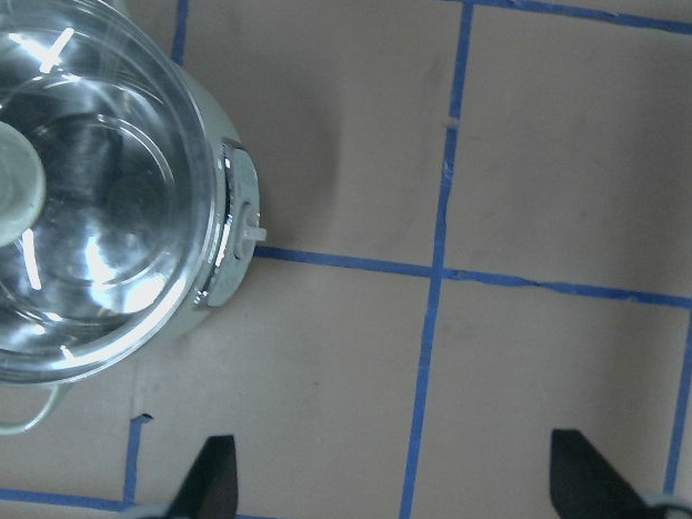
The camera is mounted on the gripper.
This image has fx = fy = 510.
distance pixel (387, 117) to the lid at (104, 247) ... 25.2 cm
estimated 3D distance, pixel (477, 106) to pixel (395, 183) ... 9.7 cm
depth to the lid at (104, 247) ... 40.1 cm
range pixel (4, 358) to pixel (465, 339) ... 34.4 cm
straight-line distance pixel (273, 71) to pixel (143, 497) ... 38.9 cm
closer to viewer pixel (387, 117) vs pixel (4, 358) ... pixel (4, 358)
viewer distance to pixel (273, 71) ... 43.8 cm
